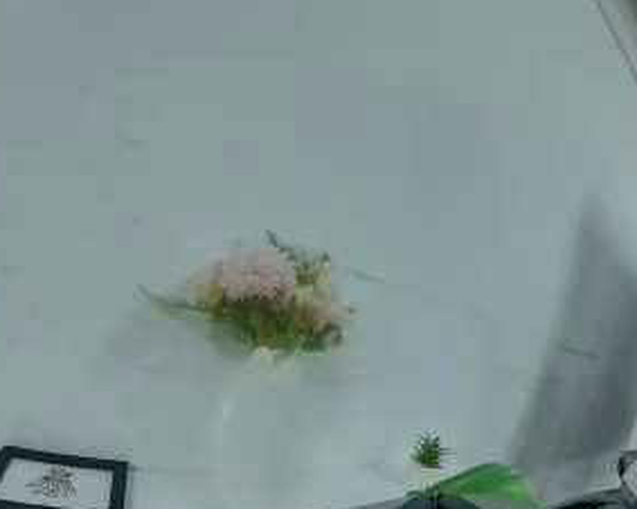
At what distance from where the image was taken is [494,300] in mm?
624

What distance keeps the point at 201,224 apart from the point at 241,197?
5.8cm

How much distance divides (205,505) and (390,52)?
2.203 feet

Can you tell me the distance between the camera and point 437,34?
1.796 ft

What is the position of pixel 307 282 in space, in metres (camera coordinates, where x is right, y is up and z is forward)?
(-0.013, -0.030, 0.384)

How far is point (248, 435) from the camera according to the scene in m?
0.439

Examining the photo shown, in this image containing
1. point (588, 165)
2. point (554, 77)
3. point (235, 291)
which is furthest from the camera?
point (588, 165)

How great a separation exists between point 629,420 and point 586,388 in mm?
857

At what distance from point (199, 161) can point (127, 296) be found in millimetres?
171

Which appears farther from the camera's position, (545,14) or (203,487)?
(545,14)

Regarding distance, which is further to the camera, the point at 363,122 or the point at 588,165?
the point at 588,165

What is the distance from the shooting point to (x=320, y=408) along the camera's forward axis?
0.481 metres

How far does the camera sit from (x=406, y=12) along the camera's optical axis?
51.9 centimetres

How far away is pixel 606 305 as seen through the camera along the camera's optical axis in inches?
34.54

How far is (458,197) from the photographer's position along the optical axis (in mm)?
574

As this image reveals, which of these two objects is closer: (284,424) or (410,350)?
(284,424)

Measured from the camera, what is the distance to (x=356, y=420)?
505 millimetres

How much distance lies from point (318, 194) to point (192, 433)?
350 mm

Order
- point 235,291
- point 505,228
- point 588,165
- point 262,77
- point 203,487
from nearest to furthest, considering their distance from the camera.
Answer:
1. point 235,291
2. point 203,487
3. point 262,77
4. point 505,228
5. point 588,165

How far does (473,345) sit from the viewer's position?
60.5 cm

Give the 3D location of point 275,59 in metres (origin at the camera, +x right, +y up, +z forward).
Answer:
(-0.066, 0.253, 0.448)

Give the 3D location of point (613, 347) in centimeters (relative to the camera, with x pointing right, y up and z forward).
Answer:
(111.8, -33.3, 94.0)

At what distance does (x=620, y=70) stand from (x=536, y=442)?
1.355m
